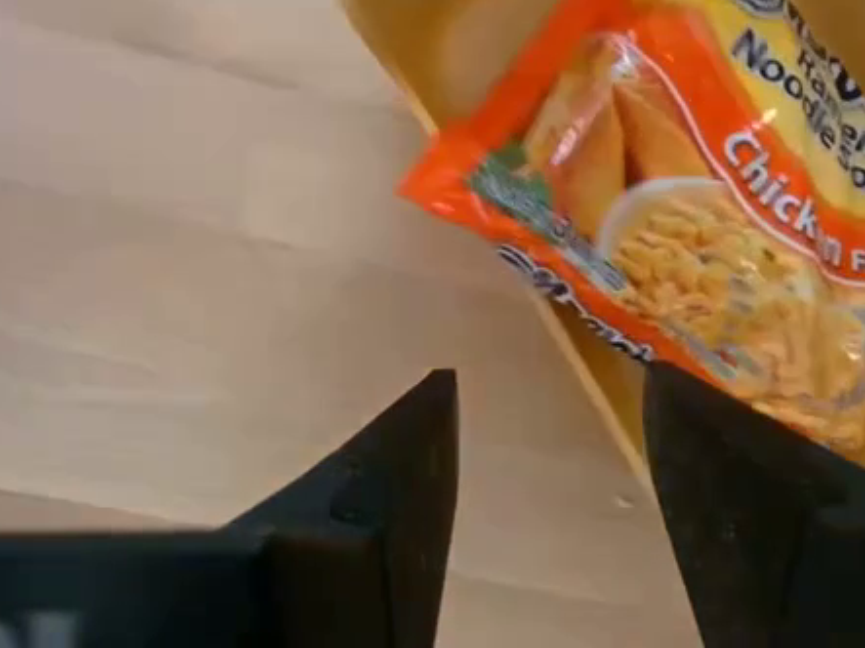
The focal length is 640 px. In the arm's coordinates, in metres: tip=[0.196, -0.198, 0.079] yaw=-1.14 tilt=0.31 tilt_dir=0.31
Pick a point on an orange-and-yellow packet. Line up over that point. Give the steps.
Orange-and-yellow packet: at (674, 168)
Going straight down, the gripper lands at: (505, 342)
Error right in the image ~ 0.036 m
Error up in the image ~ 0.047 m
Image right, in the arm's axes = (cos(yaw), sin(yaw)) = (cos(-1.14), sin(-1.14)) = (0.418, -0.909)
Image up, in the arm's axes = (-sin(yaw), cos(yaw)) = (0.909, 0.418)
Move = error right * image right + error up * image up = 0.036 * (0.418, -0.909) + 0.047 * (0.909, 0.418) = (0.058, -0.013) m
Goal = tip + move = (0.196, -0.198) + (0.058, -0.013) = (0.254, -0.211) m
Length of the move = sqrt(0.058**2 + (-0.013)**2) = 0.059 m
Already lined up (within 0.02 m)? 0.059 >= 0.02, so no
